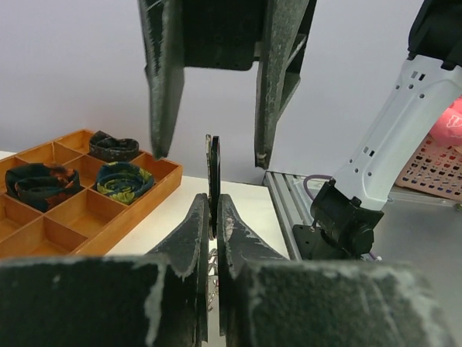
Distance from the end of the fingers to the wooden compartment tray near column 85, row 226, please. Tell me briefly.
That's about 15.9 inches.

